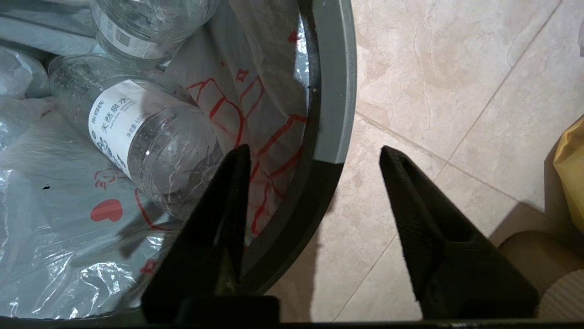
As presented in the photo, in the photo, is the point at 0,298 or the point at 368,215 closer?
the point at 0,298

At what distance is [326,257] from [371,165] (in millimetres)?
178

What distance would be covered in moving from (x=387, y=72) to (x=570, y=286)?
42.3 cm

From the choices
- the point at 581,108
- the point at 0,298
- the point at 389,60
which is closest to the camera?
the point at 0,298

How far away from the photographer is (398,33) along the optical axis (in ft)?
1.217

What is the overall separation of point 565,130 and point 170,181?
1.944 ft

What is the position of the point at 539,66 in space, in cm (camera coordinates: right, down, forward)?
(35.5, -14.0, 41.4)

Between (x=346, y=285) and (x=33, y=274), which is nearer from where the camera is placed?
(x=33, y=274)

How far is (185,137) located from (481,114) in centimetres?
43.9

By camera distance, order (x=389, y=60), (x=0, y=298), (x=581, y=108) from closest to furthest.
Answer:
(x=0, y=298) → (x=389, y=60) → (x=581, y=108)

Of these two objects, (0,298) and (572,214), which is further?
(572,214)

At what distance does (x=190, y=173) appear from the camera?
16.6 centimetres

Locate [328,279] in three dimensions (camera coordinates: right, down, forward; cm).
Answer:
(6.4, 20.6, 51.9)

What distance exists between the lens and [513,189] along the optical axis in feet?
1.630

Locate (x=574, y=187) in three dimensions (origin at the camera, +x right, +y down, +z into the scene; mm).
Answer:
(438, 36, 447)

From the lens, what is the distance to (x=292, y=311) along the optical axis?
1.756 feet

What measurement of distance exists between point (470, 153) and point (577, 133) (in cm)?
17.3

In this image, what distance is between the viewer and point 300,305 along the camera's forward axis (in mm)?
534

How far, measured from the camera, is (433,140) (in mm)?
440

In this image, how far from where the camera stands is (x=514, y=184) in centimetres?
49.3

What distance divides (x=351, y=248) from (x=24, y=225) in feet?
1.442

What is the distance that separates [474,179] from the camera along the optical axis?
0.478 m

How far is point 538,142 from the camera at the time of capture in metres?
0.465
